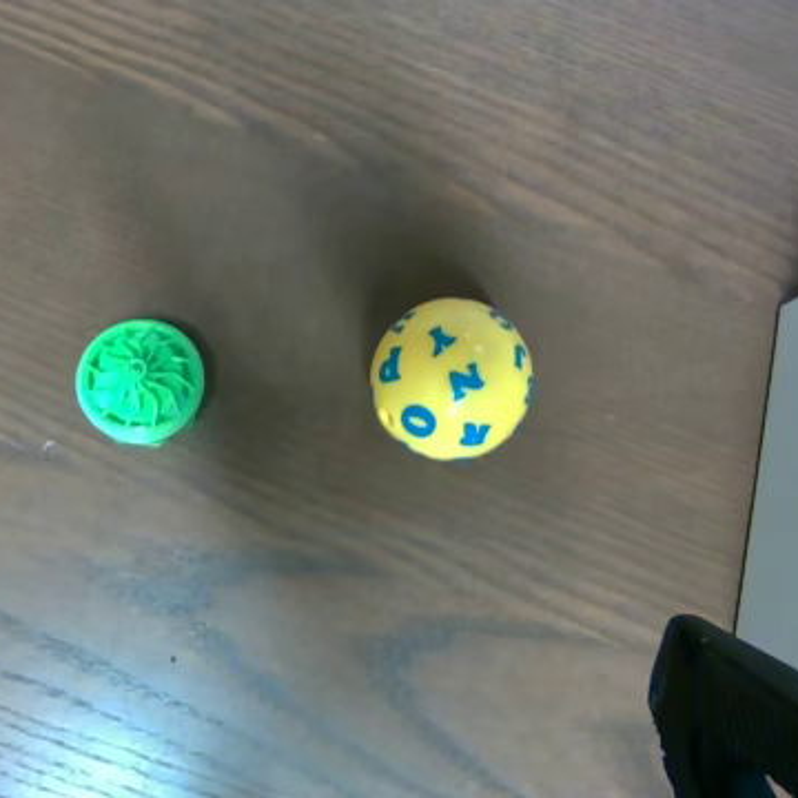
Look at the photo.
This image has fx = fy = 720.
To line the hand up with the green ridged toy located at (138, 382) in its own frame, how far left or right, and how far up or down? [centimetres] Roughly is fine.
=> 6 centimetres to the left / 5 centimetres down
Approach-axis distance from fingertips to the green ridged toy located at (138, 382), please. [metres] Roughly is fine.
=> 0.19 metres
